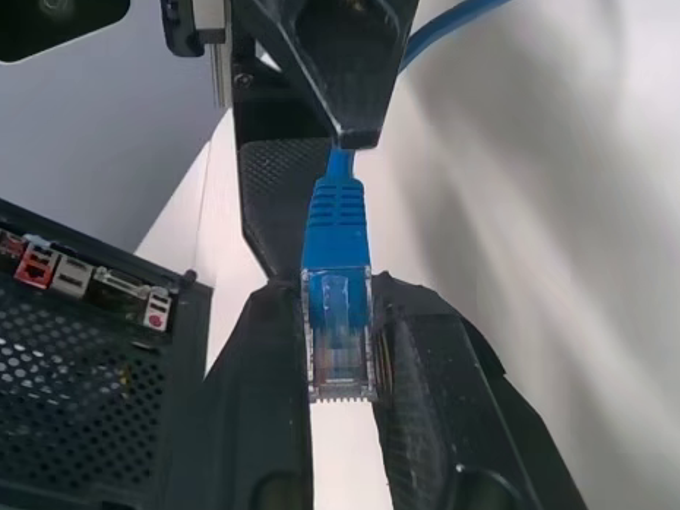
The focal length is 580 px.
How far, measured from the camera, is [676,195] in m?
0.155

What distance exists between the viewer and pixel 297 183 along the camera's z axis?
140mm

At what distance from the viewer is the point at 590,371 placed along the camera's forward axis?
154 millimetres

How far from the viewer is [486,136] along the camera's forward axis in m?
0.228

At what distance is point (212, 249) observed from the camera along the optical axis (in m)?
0.468

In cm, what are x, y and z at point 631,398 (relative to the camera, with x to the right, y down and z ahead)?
(6.9, 3.4, 14.2)

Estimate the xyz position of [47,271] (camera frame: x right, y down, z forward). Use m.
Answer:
(-0.182, 0.010, 0.343)

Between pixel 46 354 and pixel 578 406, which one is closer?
pixel 578 406

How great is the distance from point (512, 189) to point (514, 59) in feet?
0.208

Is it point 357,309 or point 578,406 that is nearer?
point 357,309

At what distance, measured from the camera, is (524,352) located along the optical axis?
172 millimetres

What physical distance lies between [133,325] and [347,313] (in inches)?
11.91

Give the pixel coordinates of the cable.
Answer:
(340, 316)

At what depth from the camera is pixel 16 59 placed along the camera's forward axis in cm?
12.7

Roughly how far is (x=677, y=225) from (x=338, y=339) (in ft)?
0.354

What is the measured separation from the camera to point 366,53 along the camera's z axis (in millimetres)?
81

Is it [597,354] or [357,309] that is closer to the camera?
[357,309]

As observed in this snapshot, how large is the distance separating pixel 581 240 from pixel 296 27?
0.123 m
